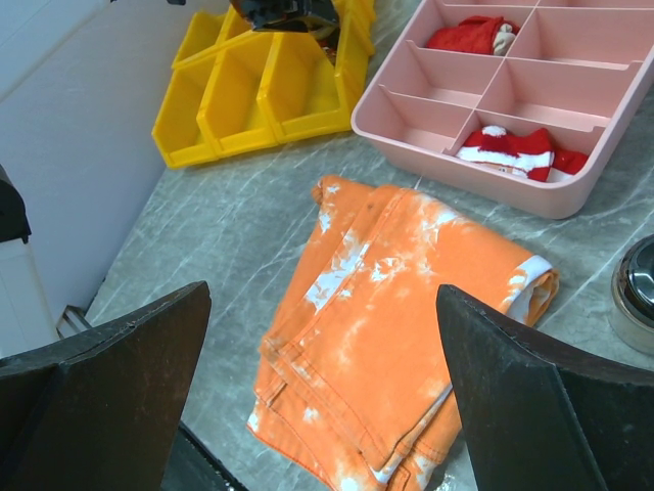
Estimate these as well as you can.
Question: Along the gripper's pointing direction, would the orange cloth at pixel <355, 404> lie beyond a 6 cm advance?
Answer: no

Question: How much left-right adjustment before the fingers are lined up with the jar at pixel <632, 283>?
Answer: right by 0.18 m

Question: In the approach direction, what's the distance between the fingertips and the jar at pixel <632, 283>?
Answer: 0.05 m

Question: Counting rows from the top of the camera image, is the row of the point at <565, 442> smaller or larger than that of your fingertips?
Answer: larger

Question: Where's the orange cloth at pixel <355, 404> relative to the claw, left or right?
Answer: right

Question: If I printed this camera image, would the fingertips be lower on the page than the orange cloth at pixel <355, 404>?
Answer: no

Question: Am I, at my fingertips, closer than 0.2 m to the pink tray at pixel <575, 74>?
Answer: no

